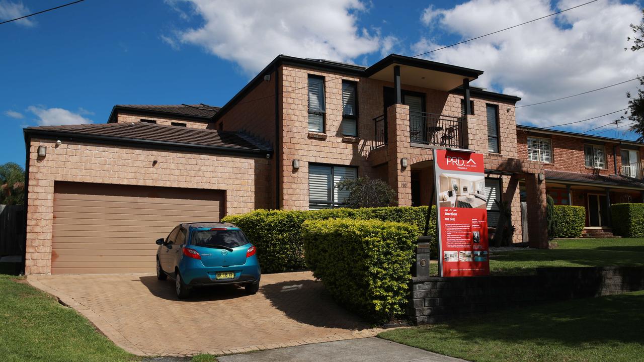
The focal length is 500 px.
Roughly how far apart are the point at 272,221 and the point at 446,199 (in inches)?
202

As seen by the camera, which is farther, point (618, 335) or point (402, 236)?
point (402, 236)

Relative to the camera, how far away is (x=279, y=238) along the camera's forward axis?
44.2ft

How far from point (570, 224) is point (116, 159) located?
20451 mm

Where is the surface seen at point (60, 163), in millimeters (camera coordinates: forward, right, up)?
(13953, -7256, 495)

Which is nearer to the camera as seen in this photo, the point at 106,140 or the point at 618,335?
the point at 618,335

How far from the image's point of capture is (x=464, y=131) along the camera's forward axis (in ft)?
61.6

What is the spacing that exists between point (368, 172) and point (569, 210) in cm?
1211

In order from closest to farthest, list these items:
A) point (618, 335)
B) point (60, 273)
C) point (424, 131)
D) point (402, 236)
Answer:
point (618, 335)
point (402, 236)
point (60, 273)
point (424, 131)

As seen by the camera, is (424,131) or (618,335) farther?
(424,131)

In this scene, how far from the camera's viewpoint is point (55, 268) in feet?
45.0

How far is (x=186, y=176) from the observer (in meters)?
15.5

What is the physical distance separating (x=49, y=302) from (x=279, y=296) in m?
4.41

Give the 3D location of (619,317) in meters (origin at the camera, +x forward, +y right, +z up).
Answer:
(8.35, 4.93, -2.27)

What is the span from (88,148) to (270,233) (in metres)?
5.86

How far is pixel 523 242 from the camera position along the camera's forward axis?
20.1 meters

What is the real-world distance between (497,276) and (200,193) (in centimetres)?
944

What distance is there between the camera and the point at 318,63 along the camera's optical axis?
1720 centimetres

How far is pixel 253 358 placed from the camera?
23.4ft

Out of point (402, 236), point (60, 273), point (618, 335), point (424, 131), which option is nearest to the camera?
point (618, 335)

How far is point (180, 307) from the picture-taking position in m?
9.95

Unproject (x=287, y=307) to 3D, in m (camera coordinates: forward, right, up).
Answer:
(10.00, -0.68, -2.51)

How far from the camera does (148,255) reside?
14984 mm
